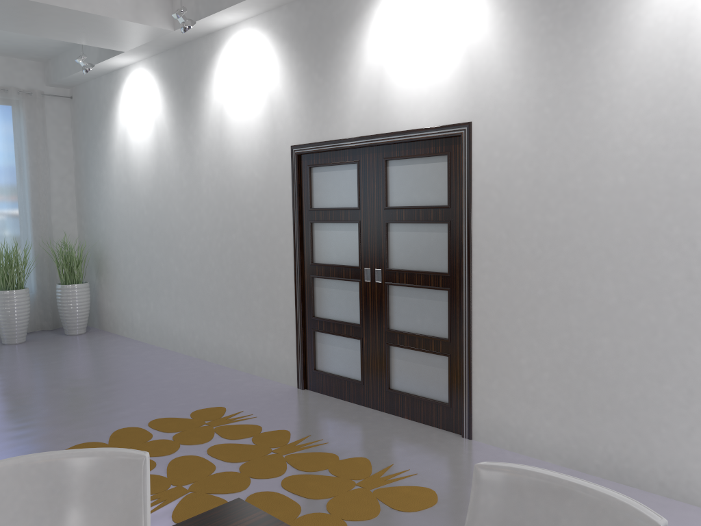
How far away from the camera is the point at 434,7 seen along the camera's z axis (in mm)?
3944

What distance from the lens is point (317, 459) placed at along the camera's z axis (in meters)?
3.72

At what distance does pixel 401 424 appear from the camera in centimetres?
431

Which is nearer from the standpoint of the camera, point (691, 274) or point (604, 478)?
point (691, 274)

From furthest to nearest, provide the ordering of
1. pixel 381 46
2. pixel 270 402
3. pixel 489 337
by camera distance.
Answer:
1. pixel 270 402
2. pixel 381 46
3. pixel 489 337

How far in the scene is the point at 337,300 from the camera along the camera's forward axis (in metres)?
4.85

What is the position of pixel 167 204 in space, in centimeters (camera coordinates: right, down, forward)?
(-198, -63, 655)

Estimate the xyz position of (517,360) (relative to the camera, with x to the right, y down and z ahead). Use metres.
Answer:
(1.02, 0.60, 3.72)

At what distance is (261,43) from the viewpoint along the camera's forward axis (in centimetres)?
522

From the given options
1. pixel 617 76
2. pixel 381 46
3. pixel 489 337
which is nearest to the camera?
pixel 617 76

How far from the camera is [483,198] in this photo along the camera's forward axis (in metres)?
3.80

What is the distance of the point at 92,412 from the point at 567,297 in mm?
3592

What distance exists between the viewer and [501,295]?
12.3 feet

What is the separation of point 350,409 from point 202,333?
2245mm

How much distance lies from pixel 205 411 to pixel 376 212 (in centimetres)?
200

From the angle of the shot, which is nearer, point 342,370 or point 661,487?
point 661,487

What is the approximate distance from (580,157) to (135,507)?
2.78 m

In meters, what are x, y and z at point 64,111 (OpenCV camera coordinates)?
(-3.83, -2.02, 8.12)

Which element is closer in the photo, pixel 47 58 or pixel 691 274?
pixel 691 274

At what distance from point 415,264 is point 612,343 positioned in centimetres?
143

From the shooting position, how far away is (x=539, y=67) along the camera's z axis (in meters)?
3.47

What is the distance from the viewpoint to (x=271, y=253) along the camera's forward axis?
5345 mm

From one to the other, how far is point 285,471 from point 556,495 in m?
2.24
